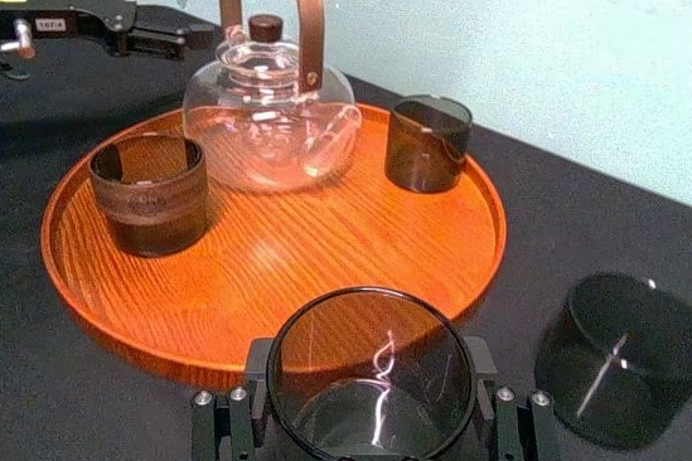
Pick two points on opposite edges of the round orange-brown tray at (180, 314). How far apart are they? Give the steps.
True span ≈ 30.1 cm
Opposite edges: (56, 289), (503, 209)
Span in pixels = √((503 − 56)² + (289 − 209)²) = 454 px
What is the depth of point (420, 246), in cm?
35.5
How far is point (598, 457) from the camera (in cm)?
23.8
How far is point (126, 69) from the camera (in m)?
0.60
